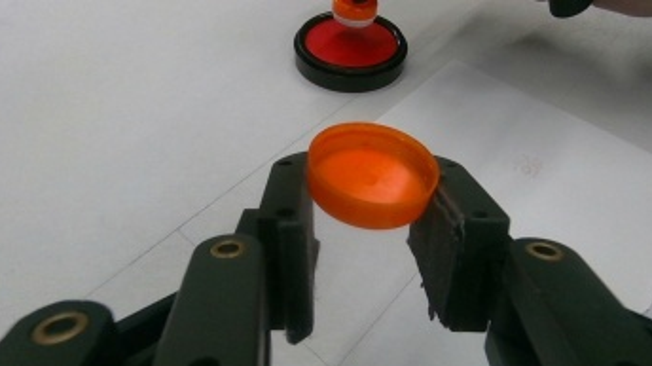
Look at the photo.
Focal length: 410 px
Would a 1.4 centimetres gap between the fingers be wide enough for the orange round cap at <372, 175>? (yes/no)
no

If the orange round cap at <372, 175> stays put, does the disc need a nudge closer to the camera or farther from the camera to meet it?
closer

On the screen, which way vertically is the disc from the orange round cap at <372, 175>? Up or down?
up

